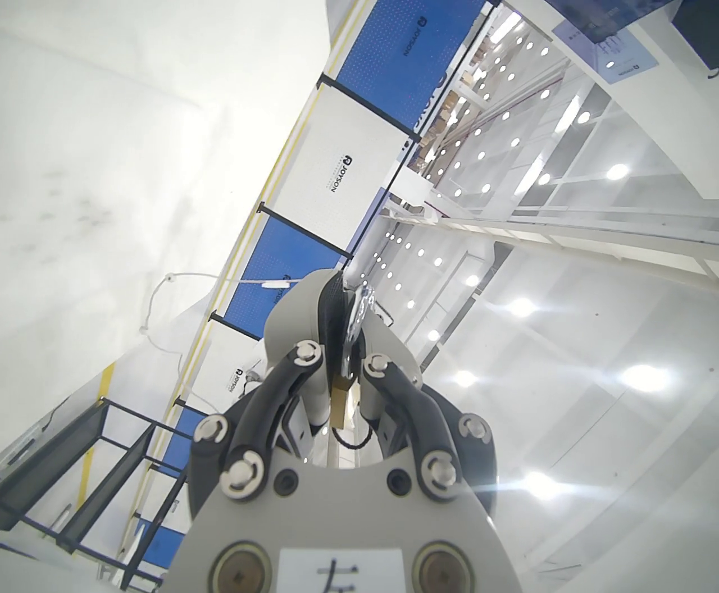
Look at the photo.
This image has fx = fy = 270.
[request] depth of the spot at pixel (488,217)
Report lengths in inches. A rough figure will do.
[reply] 339
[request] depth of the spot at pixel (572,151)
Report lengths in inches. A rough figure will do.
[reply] 279
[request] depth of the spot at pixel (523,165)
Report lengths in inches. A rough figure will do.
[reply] 318
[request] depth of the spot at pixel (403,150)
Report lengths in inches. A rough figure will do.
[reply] 109
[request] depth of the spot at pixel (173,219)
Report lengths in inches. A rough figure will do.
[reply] 13
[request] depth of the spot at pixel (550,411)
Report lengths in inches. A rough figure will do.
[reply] 240
